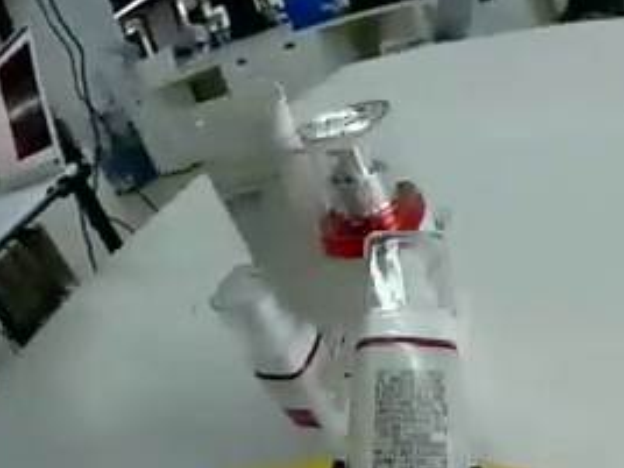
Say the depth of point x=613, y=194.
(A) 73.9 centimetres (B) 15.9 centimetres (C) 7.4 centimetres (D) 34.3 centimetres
D
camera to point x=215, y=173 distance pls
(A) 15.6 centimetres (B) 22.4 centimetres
B
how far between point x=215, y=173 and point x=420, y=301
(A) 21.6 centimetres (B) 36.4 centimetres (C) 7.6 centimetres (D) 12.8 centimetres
D
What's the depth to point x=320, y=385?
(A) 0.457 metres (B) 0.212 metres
B
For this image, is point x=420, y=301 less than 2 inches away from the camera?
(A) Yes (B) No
B
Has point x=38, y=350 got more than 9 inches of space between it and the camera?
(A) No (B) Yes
B
